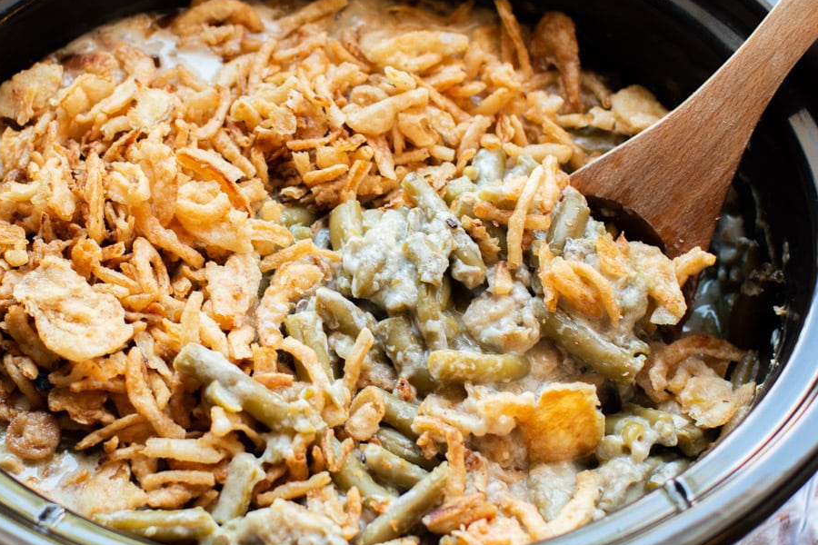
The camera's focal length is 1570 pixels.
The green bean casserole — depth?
around 46.2 centimeters
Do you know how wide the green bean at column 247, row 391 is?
around 0.7 centimeters
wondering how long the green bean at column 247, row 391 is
around 4.4 centimeters
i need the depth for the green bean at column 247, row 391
around 42.6 centimeters
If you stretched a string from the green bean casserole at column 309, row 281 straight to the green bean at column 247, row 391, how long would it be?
around 4.9 centimeters
